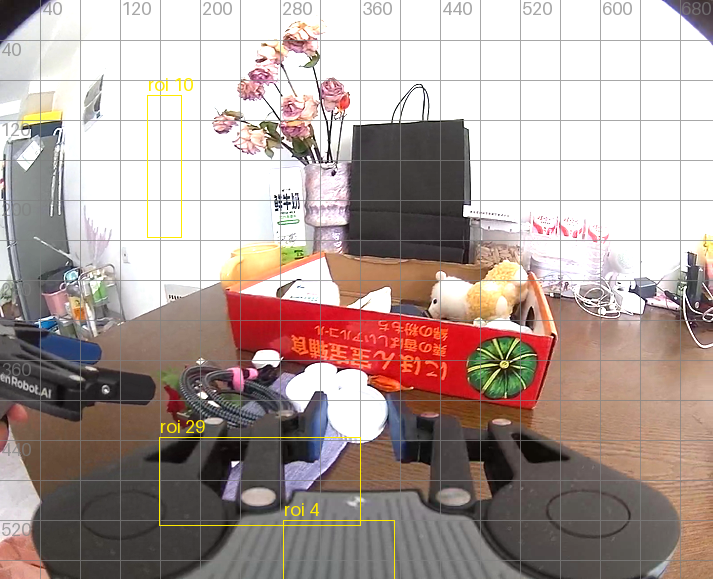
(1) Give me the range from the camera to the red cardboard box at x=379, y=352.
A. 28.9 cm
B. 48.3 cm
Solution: A
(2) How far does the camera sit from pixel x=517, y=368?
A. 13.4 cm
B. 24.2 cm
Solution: B
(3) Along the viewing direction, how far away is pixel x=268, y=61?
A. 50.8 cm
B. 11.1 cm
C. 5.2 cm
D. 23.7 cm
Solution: A
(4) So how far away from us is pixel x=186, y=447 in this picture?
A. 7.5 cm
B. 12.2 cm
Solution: A
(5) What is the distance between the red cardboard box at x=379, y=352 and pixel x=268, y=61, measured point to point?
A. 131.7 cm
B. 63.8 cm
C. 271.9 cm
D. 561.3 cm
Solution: B
